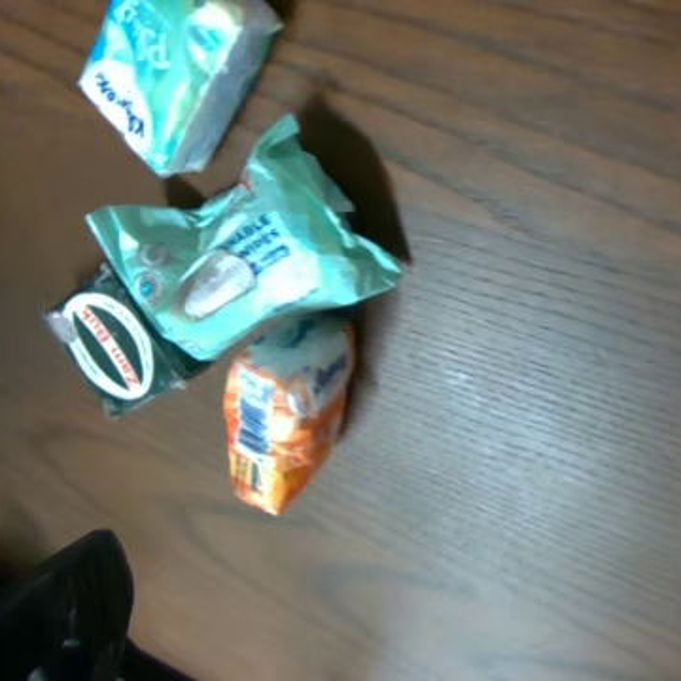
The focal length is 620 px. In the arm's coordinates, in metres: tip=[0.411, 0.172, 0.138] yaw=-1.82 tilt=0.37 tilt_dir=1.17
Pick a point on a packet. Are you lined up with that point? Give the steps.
Packet: at (182, 48)
Where the gripper would land: (569, 295)
Gap right in the image ≈ -0.128 m
Gap up in the image ≈ 0.083 m
Image right, in the arm's axes = (cos(yaw), sin(yaw)) = (cos(-1.82), sin(-1.82)) = (-0.247, -0.969)
Image up, in the arm's axes = (-sin(yaw), cos(yaw)) = (0.969, -0.247)
Move = gap right × image right + gap up × image up = -0.128 × (-0.247, -0.969) + 0.083 × (0.969, -0.247) = (0.112, 0.104) m
Target = tip + move = (0.411, 0.172) + (0.112, 0.104) = (0.523, 0.276) m
Length of the move = √(0.112² + 0.104²) = 0.153 m
Lined up (within 0.02 m)? 0.153 ≥ 0.02, so no
